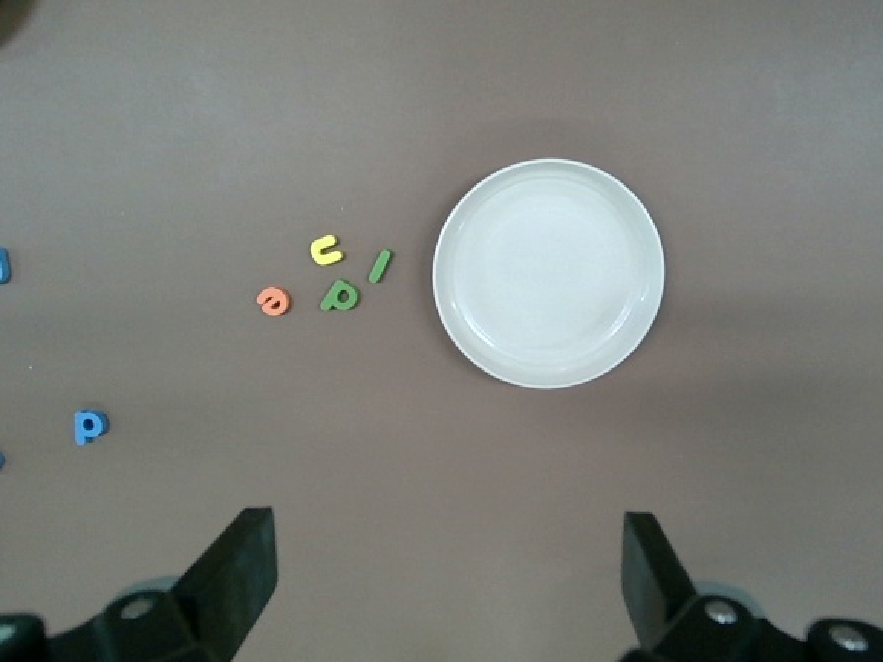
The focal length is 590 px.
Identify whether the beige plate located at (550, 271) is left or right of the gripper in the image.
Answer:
Relative to the gripper, the beige plate located at (550, 271) is on the right.
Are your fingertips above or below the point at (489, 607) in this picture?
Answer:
In the picture, the fingertips are above the point at (489, 607).
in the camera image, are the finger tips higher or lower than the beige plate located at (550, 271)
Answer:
In the camera image, the finger tips appear lower than the beige plate located at (550, 271).
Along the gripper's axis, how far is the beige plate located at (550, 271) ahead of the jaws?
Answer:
The approach depth from the fingertips to the beige plate located at (550, 271) is about 37.0 cm.
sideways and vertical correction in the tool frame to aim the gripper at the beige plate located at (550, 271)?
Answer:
In the gripper frame, pointing the fingers straight at the beige plate located at (550, 271) calls for a shift of 6.4 cm right and 5.1 cm up.
